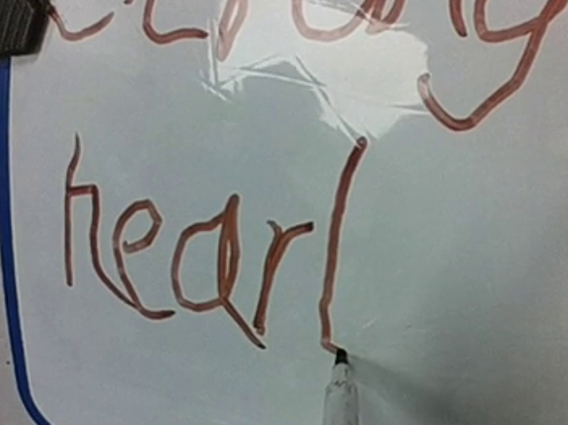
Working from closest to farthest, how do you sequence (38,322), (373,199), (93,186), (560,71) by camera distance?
1. (560,71)
2. (373,199)
3. (93,186)
4. (38,322)

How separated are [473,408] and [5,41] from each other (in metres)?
0.166

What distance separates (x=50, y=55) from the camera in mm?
149

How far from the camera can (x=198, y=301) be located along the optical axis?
15.2cm

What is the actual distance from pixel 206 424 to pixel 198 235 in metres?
0.061

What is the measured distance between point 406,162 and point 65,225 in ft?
0.333

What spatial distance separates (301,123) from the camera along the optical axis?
0.429 ft

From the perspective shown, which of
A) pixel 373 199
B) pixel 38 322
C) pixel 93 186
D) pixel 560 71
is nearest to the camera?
pixel 560 71

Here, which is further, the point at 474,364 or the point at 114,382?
the point at 114,382

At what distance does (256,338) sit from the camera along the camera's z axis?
0.149 metres

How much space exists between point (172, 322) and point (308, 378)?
0.042m

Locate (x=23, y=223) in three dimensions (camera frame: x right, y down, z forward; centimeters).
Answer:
(-8.3, 0.2, 16.6)

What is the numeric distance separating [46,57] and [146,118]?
40mm

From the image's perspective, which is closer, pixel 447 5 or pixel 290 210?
pixel 447 5

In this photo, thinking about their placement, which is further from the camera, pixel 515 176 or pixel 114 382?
pixel 114 382

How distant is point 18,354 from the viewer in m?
0.182

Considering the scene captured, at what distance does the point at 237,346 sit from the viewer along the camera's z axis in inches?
5.96

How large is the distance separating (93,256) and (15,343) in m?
0.056

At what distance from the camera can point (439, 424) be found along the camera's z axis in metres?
0.137

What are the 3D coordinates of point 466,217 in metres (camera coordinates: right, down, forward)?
(0.042, 0.001, 0.123)

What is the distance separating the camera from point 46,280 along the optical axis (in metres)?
0.169

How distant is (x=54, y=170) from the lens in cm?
15.7

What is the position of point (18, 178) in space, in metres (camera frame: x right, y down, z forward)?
(-0.083, -0.012, 0.163)
